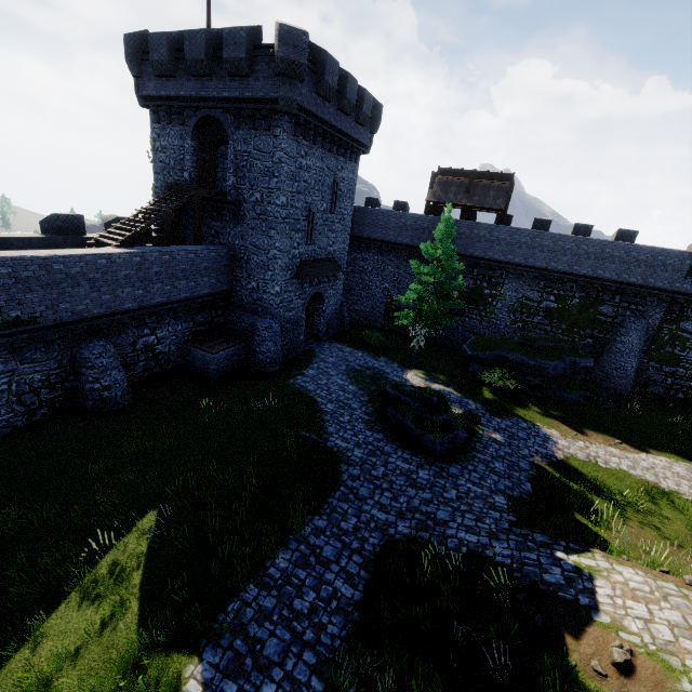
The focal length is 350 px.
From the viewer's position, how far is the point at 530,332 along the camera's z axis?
28.1 metres

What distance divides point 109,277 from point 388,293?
74.0 feet

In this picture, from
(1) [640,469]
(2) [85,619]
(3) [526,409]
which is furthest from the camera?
(3) [526,409]

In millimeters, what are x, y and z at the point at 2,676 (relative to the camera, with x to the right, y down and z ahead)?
(-7383, 7104, 7441)

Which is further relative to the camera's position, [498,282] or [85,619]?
[498,282]

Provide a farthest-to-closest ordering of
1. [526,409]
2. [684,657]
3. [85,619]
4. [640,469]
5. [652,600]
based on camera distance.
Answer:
[526,409] > [640,469] > [85,619] > [652,600] > [684,657]

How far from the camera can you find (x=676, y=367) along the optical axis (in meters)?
24.7

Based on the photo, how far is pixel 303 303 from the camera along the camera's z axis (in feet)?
78.1

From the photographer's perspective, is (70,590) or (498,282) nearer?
(70,590)

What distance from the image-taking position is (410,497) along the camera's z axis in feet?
40.8

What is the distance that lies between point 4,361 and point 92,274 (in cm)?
432

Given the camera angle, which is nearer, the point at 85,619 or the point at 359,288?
the point at 85,619

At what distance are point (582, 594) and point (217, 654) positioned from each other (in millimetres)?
8509

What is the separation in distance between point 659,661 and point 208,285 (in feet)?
69.8

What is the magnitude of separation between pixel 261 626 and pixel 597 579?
27.3 feet

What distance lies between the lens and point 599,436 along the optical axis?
63.4 ft

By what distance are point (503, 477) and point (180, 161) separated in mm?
24153

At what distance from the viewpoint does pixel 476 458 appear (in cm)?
1517

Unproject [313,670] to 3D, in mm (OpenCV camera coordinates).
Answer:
(-727, 7160, 7625)

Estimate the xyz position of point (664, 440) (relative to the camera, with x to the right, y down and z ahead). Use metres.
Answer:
(17.97, 5.34, 19.53)

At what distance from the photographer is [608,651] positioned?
276 inches

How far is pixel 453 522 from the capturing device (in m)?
11.2

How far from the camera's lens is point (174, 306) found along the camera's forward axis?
59.4 feet
